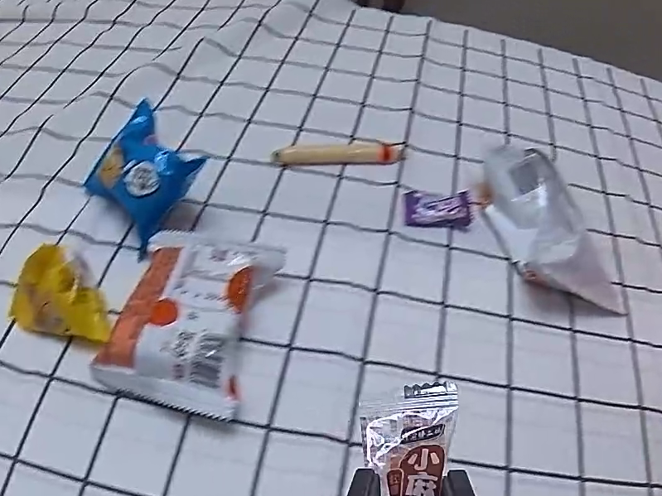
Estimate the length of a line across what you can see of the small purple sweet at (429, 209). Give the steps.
Physical span ≈ 4.3 cm
Edges: (404, 209), (471, 209)
Span in the image = 471 - 404 = 67 px
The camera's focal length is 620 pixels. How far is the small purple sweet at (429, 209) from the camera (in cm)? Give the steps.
Depth = focal length × physical span / span in the image = 620 × 4.3 / 67 = 39.8 cm
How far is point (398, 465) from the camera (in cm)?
14.4
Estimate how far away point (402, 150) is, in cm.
43.3
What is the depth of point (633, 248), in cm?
41.7
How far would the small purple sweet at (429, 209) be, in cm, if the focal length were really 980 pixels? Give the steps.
Depth = focal length × physical span / span in the image = 980 × 4.3 / 67 = 62.9 cm
